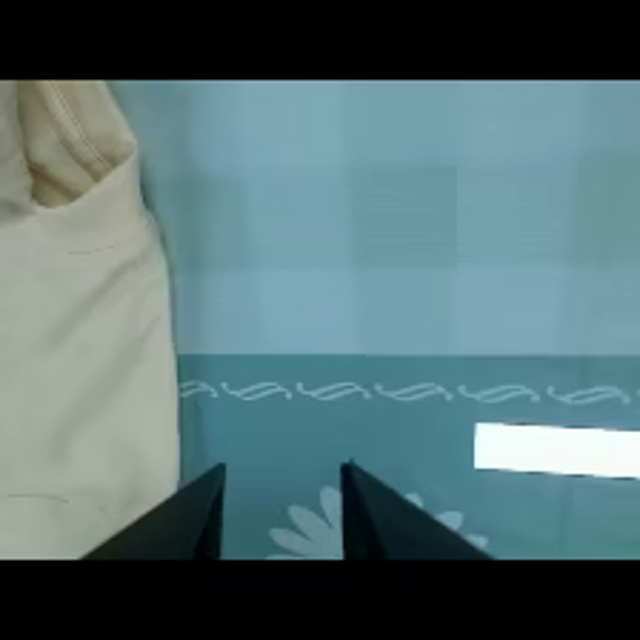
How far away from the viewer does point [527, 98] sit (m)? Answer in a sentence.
The camera sees point [527, 98] at a depth of 0.230 m.
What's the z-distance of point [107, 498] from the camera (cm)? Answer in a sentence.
Point [107, 498] sits 35.2 cm from the camera.
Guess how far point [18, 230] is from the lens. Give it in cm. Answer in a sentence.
Point [18, 230] is at a depth of 29.0 cm.
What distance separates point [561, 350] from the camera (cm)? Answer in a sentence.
Point [561, 350] has a depth from the camera of 27.5 cm.
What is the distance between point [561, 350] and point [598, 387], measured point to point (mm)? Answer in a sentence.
The 3D distance between point [561, 350] and point [598, 387] comes to 24 mm.
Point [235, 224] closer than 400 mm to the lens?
Yep.
